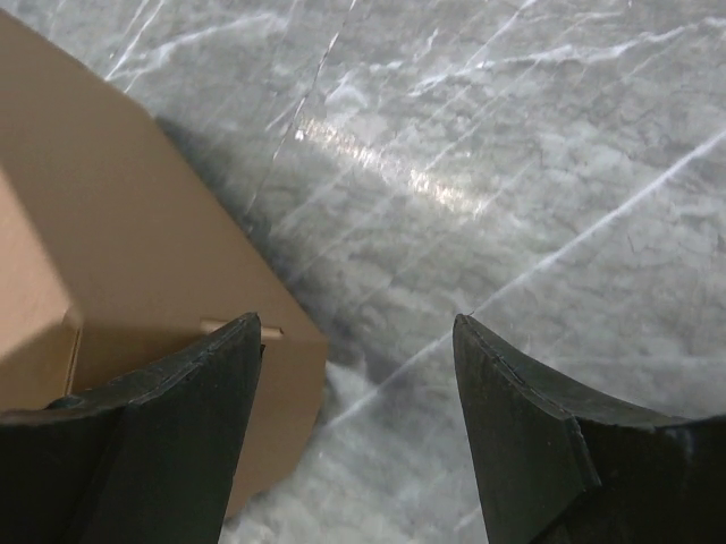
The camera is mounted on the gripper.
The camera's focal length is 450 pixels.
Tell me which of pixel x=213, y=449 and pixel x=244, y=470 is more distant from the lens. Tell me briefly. Pixel x=244, y=470, I'd say.
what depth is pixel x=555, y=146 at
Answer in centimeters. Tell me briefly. Looks like 21.2cm.
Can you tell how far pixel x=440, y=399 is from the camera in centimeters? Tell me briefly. Roughly 22.4cm.
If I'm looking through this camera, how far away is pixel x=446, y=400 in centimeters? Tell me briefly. I'd say 22.3cm.
